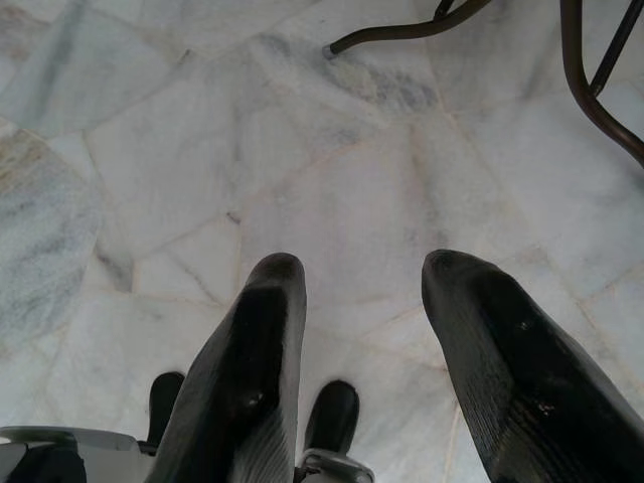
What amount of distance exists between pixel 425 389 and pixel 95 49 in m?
0.987

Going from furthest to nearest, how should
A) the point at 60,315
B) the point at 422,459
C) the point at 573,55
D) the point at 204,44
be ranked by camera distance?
the point at 204,44 > the point at 60,315 > the point at 422,459 > the point at 573,55

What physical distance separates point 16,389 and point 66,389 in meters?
0.099

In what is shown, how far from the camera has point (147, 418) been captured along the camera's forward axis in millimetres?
683

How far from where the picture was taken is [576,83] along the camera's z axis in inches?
21.82

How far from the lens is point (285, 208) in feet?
2.450

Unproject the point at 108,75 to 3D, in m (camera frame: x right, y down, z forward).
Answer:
(-0.473, -0.358, 0.886)

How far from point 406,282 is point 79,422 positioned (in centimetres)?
61.1

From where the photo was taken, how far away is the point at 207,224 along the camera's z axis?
2.482ft

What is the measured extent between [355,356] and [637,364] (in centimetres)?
43.3

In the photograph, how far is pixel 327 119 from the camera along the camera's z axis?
78.3 centimetres

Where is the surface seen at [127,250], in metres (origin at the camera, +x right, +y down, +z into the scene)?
(-0.370, 0.022, 0.764)

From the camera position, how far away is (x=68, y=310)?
2.456 ft

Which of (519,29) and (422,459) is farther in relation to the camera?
(519,29)

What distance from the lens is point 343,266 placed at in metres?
0.709

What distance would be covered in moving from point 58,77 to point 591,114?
1.047m

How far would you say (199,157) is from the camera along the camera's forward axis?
798mm

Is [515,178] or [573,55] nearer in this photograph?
[573,55]

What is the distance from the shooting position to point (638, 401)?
60.9cm

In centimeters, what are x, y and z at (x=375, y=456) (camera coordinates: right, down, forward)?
(8.3, 34.2, 63.3)

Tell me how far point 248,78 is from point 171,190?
27.9 centimetres

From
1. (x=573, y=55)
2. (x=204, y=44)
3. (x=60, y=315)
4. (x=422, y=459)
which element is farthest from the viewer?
(x=204, y=44)
